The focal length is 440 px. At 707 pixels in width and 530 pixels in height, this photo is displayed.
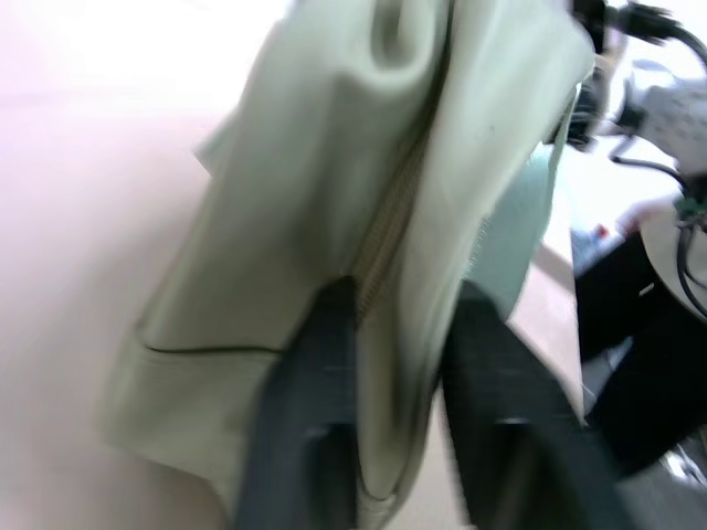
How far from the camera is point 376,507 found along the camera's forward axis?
3.31 inches

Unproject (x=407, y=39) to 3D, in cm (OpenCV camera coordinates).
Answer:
(0.9, -4.0, 7.6)

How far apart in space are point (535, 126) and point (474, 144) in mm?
12

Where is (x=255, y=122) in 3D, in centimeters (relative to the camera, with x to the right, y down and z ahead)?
(-1.7, -2.5, 7.5)

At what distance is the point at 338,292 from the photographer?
86 millimetres

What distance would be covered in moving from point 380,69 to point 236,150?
0.029 m

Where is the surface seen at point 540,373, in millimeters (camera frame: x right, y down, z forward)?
(27, 16, 63)

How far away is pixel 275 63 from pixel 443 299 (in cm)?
4.8

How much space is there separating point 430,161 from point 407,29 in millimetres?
25

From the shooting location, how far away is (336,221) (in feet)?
0.299

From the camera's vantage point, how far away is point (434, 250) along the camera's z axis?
0.225 ft

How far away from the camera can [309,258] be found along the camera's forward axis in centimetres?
9.4

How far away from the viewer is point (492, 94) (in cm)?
7.3

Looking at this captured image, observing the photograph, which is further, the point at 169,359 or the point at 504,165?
the point at 169,359

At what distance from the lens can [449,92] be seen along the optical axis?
73 mm

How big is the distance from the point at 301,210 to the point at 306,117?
0.018 meters

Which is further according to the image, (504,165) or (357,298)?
(357,298)

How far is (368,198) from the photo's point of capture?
90mm

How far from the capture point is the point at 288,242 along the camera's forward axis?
89 millimetres
